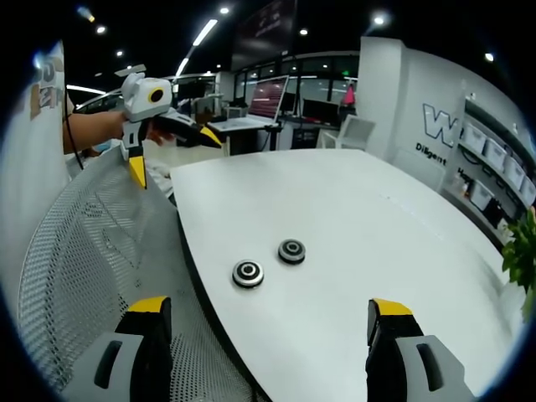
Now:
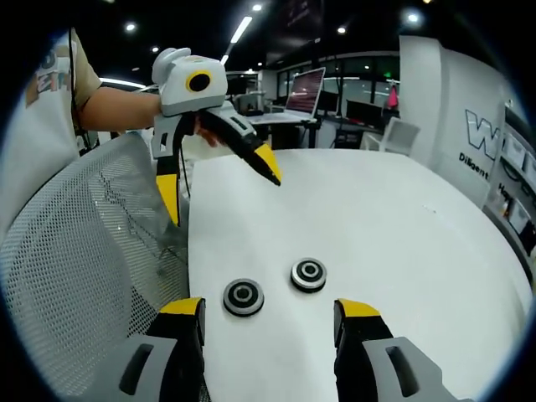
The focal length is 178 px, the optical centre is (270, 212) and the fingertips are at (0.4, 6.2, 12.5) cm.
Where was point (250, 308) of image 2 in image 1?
[255, 280]
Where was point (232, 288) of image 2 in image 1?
[239, 267]
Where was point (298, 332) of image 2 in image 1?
[294, 294]
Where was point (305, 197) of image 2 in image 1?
[275, 193]
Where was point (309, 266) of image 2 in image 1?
[292, 245]
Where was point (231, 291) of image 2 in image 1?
[239, 268]
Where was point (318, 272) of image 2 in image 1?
[299, 248]
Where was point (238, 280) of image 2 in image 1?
[242, 260]
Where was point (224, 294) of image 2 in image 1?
[232, 272]
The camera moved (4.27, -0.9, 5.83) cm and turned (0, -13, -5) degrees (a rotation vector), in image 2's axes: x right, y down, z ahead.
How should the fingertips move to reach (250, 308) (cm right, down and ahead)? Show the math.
Match in image 1: (255, 280)
Lens distortion: large, but it mostly cancels out here
Corrected for the turn = (255, 280) rotated by (0, 13, 5) degrees = (290, 280)
Shift in x = 290 - 250 = 40 px
Pixels from centre = 290 - 270 = 20 px
Depth = (focal length * move right - pixels from centre * move ahead) / shift = (178 * 4.27 - 20 * 5.83) / 40 = (760.06 - 116.6) / 40 = 643.46 / 40 = 16.1 cm
Right of the camera ≈ -2.0 cm
Down from the camera ≈ 9.7 cm
From the fingertips = (right, down, depth) - fingertips = (-2.0, 9.7, 16.1) - (0.4, 6.2, 12.5) = (-2.4, 3.5, 3.6) cm
Would closing now pinch that exact spot? no
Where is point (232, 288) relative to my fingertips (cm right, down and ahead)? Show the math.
Match in image 1: (239, 267)
Lens distortion: small
Corrected for the turn = (239, 267) rotated by (0, 13, 5) degrees = (275, 265)
Shift in x = 275 - 232 = 43 px
Pixels from centre = 275 - 270 = 5 px
Depth = (focal length * move right - pixels from centre * move ahead) / shift = (178 * 4.27 - 5 * 5.83) / 43 = (760.06 - 29.15) / 43 = 730.91 / 43 = 17.0 cm
Right of the camera ≈ -3.9 cm
Down from the camera ≈ 7.9 cm
From the fingertips = (right, down, depth) - fingertips = (-3.9, 7.9, 17.0) - (0.4, 6.2, 12.5) = (-4.3, 1.7, 4.5) cm
Would closing now pinch that exact spot? no
